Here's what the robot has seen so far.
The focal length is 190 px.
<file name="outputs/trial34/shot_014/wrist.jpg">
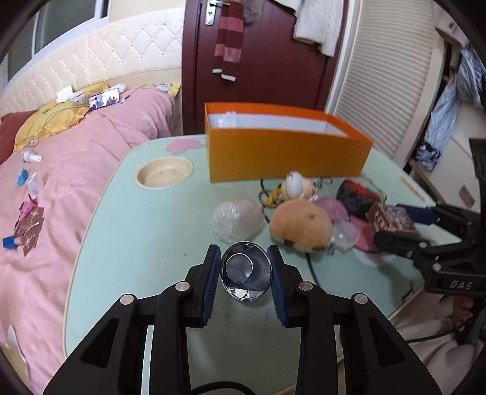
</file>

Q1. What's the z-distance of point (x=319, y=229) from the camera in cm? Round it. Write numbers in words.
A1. thirteen centimetres

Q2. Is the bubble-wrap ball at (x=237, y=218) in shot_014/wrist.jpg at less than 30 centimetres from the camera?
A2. yes

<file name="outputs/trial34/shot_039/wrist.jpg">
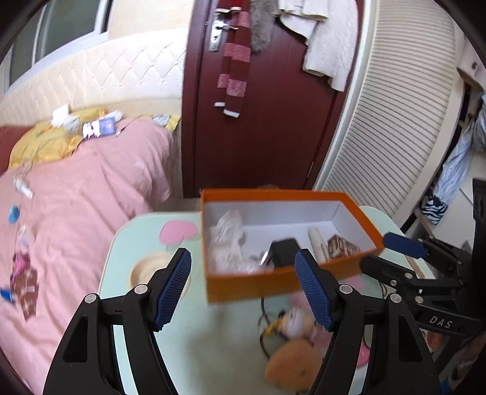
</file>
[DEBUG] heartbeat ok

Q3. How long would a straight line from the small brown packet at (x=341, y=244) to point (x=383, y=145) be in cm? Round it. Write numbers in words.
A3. sixty-seven centimetres

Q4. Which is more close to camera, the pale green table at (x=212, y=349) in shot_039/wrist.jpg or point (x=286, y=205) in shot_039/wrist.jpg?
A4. the pale green table at (x=212, y=349) in shot_039/wrist.jpg

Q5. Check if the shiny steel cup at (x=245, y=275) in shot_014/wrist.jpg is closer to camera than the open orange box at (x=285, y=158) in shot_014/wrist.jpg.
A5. yes

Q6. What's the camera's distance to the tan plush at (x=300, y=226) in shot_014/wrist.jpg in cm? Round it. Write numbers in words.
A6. fourteen centimetres

